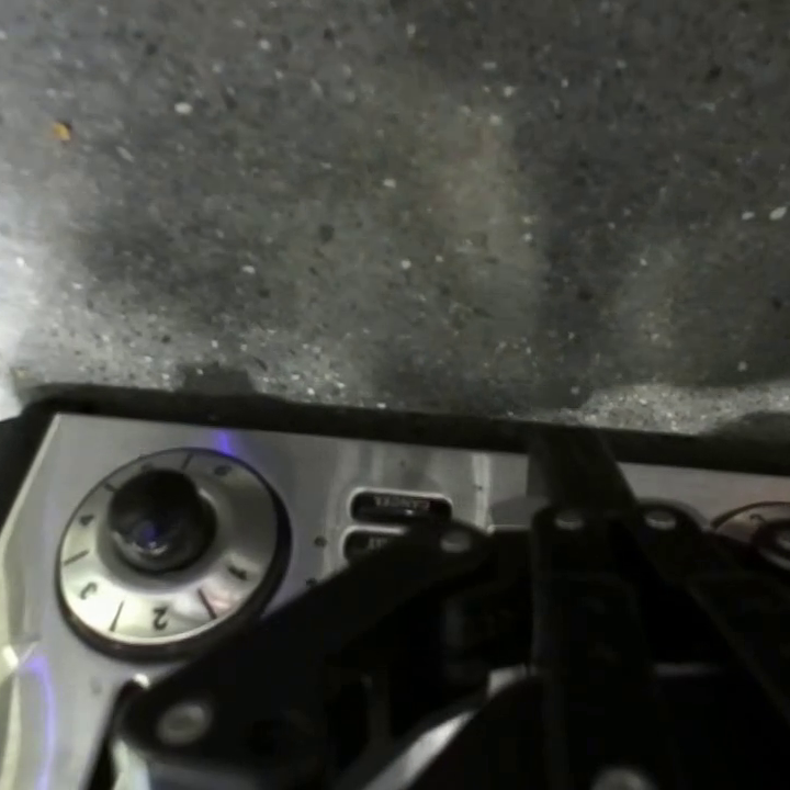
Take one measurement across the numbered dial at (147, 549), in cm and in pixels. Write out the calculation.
True size ≈ 4.8 cm
Edges: (61, 549), (278, 549)
Apparent size = 278 − 61 = 217 px
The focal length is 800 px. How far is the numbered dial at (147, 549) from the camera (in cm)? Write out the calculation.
Depth = focal length × true size / apparent size = 800 × 4.8 / 217 = 17.7 cm
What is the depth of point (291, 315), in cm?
18.9
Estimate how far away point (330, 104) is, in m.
0.142
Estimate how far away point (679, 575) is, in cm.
11.0
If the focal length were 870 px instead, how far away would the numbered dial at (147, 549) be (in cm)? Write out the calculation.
Depth = focal length × true size / apparent size = 870 × 4.8 / 217 = 19.2 cm
